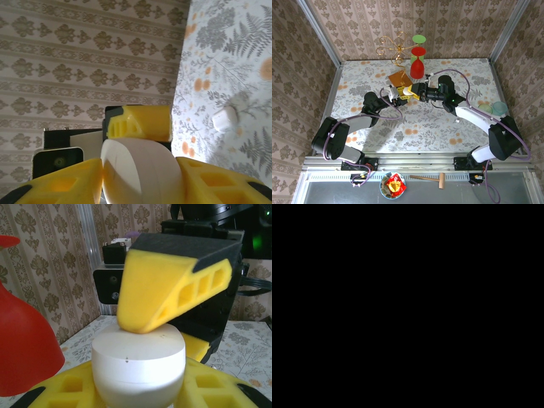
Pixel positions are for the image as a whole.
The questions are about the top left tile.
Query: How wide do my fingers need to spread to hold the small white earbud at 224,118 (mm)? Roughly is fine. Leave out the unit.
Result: 56
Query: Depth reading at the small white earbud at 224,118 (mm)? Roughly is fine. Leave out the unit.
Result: 349
